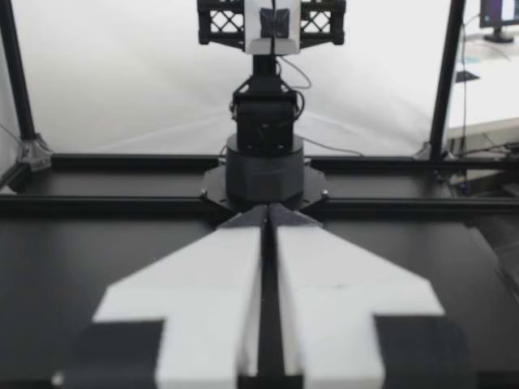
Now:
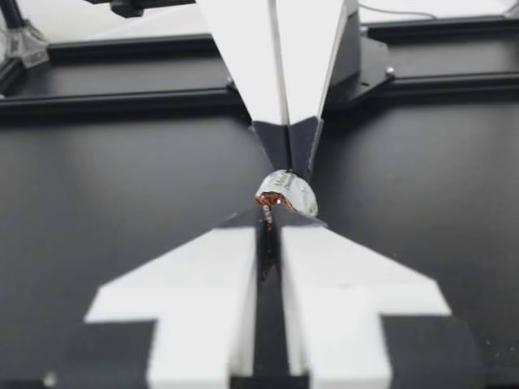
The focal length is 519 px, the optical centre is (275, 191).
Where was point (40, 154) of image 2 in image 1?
[47, 240]
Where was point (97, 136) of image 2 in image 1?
[94, 229]
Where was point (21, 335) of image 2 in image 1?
[37, 371]
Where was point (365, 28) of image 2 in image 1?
[308, 159]
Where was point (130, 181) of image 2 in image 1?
[122, 263]
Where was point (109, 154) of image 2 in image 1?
[104, 243]
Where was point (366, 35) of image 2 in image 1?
[309, 164]
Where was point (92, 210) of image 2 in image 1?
[91, 283]
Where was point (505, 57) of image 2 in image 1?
[415, 189]
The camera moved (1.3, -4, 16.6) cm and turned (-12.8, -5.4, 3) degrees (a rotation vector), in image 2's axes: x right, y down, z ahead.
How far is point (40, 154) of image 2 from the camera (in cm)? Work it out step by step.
Match in image 1: (47, 240)
Lens distortion: small
With the camera's turn undone = (47, 240) rotated by (12.8, 5.4, -3) degrees = (103, 134)
Disparity in x = 103 − 40 = 63 px
Pixels from centre = 103 − 275 = -172 px
Depth = (focal length × move right − pixels from centre × move ahead) / disparity = (519 × 1.3 − (-172) × 16.6) / 63 = (674.7 − (-2855.2)) / 63 = 3529.9 / 63 = 56.0 cm
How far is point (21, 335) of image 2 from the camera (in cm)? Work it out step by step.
Match in image 1: (37, 371)
Lens distortion: small
With the camera's turn undone = (37, 371) rotated by (12.8, 5.4, -3) degrees = (110, 254)
Disparity in x = 110 − 21 = 89 px
Pixels from centre = 110 − 275 = -165 px
Depth = (focal length × move right − pixels from centre × move ahead) / disparity = (519 × 1.3 − (-165) × 16.6) / 89 = (674.7 − (-2739)) / 89 = 3413.7 / 89 = 38.4 cm
